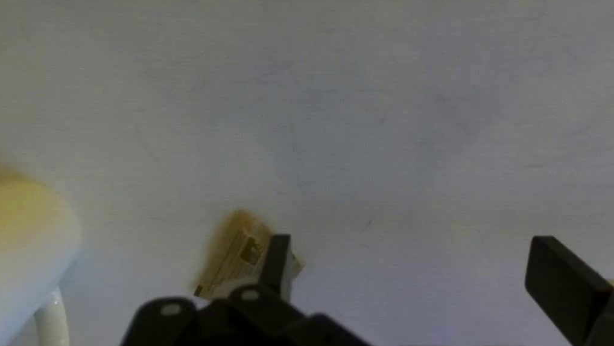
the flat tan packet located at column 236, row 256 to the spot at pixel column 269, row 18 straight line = 0.135 m
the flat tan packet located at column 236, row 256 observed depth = 0.264 m
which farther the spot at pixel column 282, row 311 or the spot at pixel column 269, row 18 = the spot at pixel column 269, row 18
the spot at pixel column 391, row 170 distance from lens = 0.251 m
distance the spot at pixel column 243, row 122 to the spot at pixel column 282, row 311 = 0.155 m
